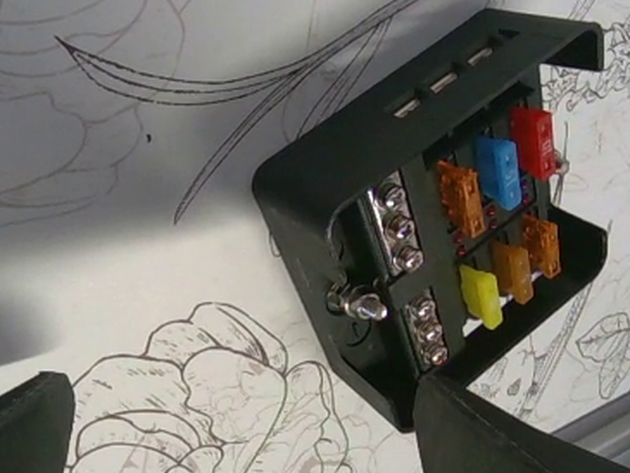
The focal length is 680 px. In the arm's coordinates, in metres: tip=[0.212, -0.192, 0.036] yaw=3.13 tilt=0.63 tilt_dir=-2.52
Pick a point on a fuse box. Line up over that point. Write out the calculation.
Fuse box: pixel (427, 244)
Spot straight below the gripper: (159, 321)
Offset right in the picture ≈ 0.064 m
Offset up in the picture ≈ 0.017 m
Picture right, in the arm's axes = (cos(yaw), sin(yaw)) = (cos(3.13), sin(3.13)) = (-1.000, 0.012)
Picture up, in the arm's axes = (-sin(yaw), cos(yaw)) = (-0.012, -1.000)
Move = offset right × picture right + offset up × picture up = 0.064 × (-1.000, 0.012) + 0.017 × (-0.012, -1.000) = (-0.064, -0.016) m
Target = tip + move = (0.212, -0.192) + (-0.064, -0.016) = (0.148, -0.208) m
Distance to move = √((-0.064)² + (-0.016)²) = 0.066 m
Already lined up (within 0.02 m)? 0.066 ≥ 0.02, so no
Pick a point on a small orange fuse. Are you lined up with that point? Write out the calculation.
Small orange fuse: pixel (461, 195)
Spot straight below the gripper: (159, 321)
Offset right in the picture ≈ 0.068 m
Offset up in the picture ≈ 0.032 m
Picture right, in the arm's axes = (cos(yaw), sin(yaw)) = (cos(3.13), sin(3.13)) = (-1.000, 0.012)
Picture up, in the arm's axes = (-sin(yaw), cos(yaw)) = (-0.012, -1.000)
Move = offset right × picture right + offset up × picture up = 0.068 × (-1.000, 0.012) + 0.032 × (-0.012, -1.000) = (-0.068, -0.031) m
Target = tip + move = (0.212, -0.192) + (-0.068, -0.031) = (0.144, -0.223) m
Distance to move = √((-0.068)² + (-0.031)²) = 0.075 m
Lined up (within 0.02 m)? 0.075 ≥ 0.02, so no
